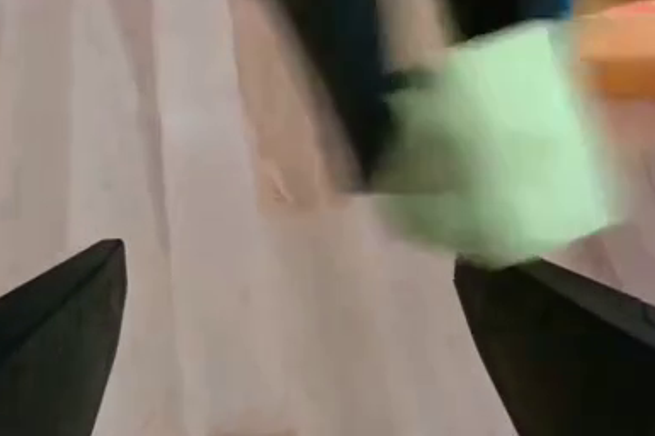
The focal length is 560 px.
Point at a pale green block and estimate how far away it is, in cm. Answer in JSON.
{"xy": [494, 183], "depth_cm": 7.2}
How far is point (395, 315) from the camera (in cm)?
23.9
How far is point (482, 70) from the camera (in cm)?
7.4
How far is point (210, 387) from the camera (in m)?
0.225
